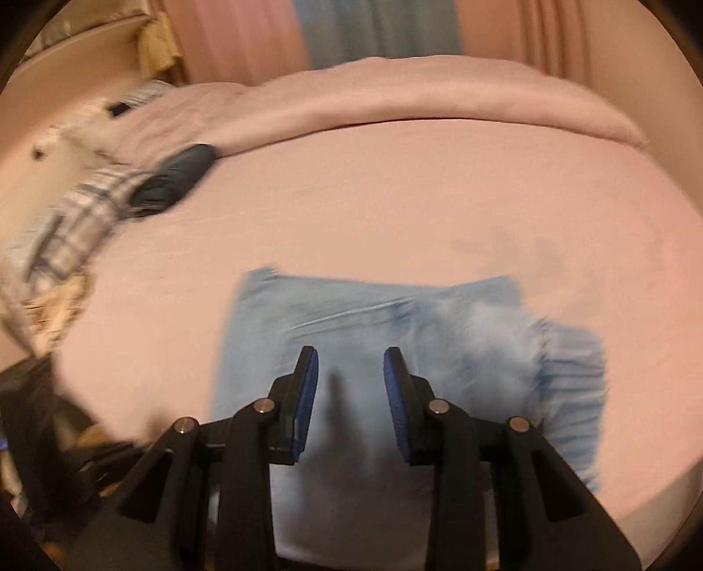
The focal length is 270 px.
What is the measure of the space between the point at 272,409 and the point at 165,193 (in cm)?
61.7

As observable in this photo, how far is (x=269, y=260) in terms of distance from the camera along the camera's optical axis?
278 mm

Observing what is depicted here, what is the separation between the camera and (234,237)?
1.080 ft

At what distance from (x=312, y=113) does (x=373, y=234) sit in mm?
442

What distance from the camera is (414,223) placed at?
0.876 feet

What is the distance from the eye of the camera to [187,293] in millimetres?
278

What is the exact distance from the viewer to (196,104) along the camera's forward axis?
0.81 m

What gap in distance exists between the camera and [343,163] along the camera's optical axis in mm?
402

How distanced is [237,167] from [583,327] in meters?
0.66

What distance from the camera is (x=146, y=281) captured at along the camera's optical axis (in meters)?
0.33

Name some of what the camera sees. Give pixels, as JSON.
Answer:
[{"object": "plaid cloth", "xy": [74, 219]}, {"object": "jeans", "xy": [395, 316]}]

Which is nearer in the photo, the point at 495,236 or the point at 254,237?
the point at 495,236

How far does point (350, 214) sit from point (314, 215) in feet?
0.15

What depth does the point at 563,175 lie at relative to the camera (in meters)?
0.28

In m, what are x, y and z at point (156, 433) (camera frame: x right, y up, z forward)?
(-0.172, -0.127, 0.165)

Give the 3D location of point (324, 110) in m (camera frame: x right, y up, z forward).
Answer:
(-0.061, 0.400, 0.512)

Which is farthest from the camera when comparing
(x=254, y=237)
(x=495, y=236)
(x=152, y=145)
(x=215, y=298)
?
(x=152, y=145)

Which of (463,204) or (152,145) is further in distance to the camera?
(152,145)
